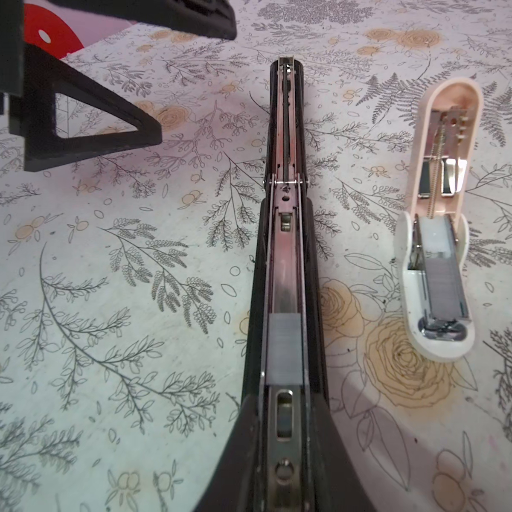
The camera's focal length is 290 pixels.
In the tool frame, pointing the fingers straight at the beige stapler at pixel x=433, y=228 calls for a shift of 73 mm to the right and 33 mm up.
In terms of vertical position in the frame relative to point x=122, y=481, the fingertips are further up.
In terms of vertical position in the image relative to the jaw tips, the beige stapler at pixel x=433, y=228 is further up.
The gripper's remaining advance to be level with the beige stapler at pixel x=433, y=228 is 65 mm.
